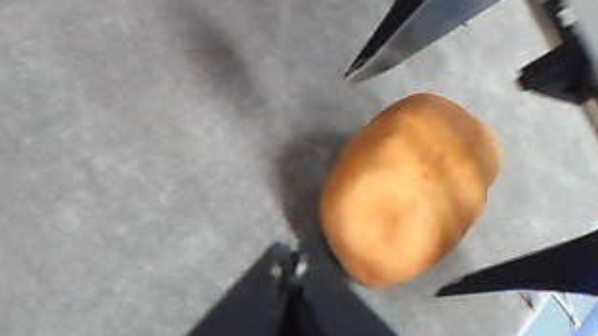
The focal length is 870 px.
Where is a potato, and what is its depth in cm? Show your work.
Position in the image: (409, 182)
Edges: (338, 256), (476, 119)
Size in the image = sqrt((476 - 338)^2 + (256 - 119)^2) = 194 px
True size ≈ 8.1 cm
Depth = focal length * true size / size in the image = 870 * 8.1 / 194 = 36.3 cm
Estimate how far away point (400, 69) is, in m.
0.44
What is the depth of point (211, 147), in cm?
34.9
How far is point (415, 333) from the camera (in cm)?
36.1
